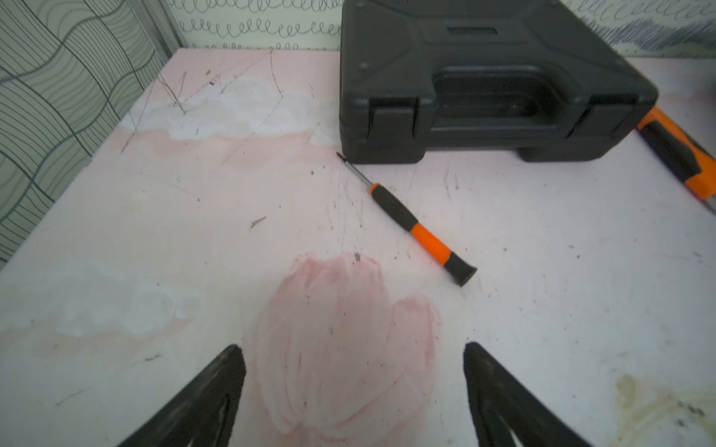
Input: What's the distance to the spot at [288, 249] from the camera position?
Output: It's roughly 0.183 meters from the lens.
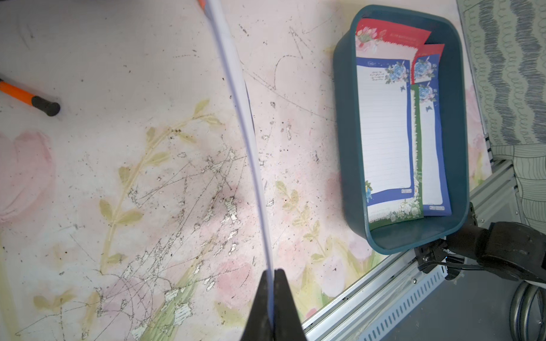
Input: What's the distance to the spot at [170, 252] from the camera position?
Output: It's roughly 0.271 meters from the lens.
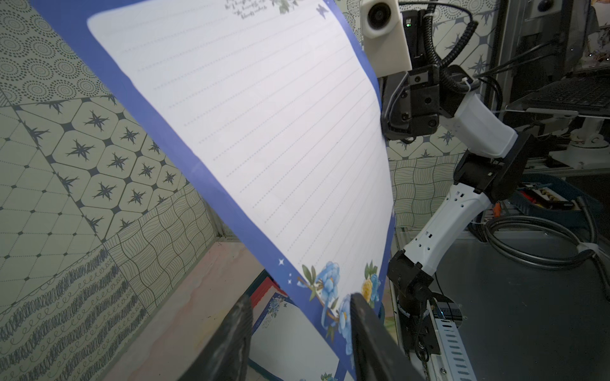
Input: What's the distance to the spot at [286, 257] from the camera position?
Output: It's roughly 0.100 meters from the lens.
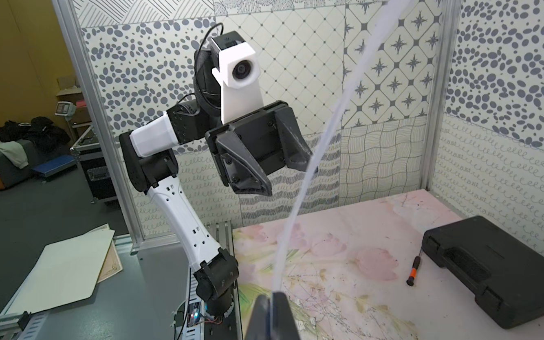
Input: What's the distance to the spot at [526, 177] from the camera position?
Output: It's roughly 0.683 meters from the lens.
